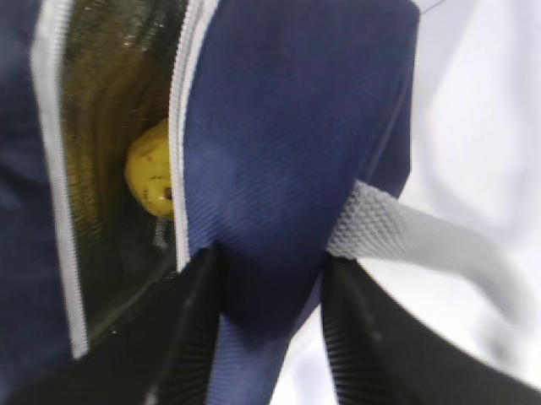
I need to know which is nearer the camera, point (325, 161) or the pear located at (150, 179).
Point (325, 161).
